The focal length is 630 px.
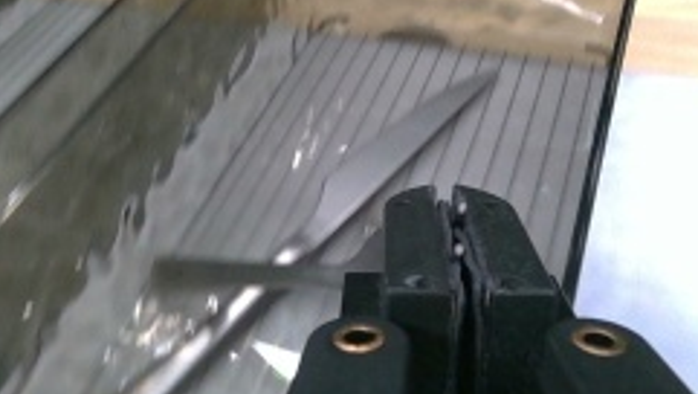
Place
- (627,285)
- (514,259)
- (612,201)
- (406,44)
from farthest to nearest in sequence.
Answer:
(406,44)
(612,201)
(627,285)
(514,259)

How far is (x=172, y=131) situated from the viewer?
24.4 centimetres

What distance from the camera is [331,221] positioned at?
24.9 cm

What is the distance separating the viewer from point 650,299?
21.2cm

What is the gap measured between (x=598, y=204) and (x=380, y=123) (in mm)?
100

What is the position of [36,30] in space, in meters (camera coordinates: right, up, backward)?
(-0.181, 0.097, -0.371)

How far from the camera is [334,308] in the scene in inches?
8.94

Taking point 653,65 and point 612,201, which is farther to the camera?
point 653,65

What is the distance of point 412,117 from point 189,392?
0.475ft

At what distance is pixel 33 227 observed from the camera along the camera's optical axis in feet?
0.706

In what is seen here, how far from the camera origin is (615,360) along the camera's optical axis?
0.211ft

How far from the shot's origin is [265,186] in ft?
0.885

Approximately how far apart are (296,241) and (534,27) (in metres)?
0.149

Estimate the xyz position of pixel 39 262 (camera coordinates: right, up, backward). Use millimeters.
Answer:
(-109, -23, -226)

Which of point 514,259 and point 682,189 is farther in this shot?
point 682,189

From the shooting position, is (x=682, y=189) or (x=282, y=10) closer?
(x=682, y=189)

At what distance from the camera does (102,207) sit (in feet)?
0.750

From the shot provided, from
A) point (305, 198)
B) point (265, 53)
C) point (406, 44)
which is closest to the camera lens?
point (305, 198)

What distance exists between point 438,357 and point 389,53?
0.831 ft

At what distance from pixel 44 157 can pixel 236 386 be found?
3.99 inches

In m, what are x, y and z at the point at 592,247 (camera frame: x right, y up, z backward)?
(0.090, -0.019, -0.228)

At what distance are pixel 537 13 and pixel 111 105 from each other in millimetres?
187

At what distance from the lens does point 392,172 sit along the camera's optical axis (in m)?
0.260
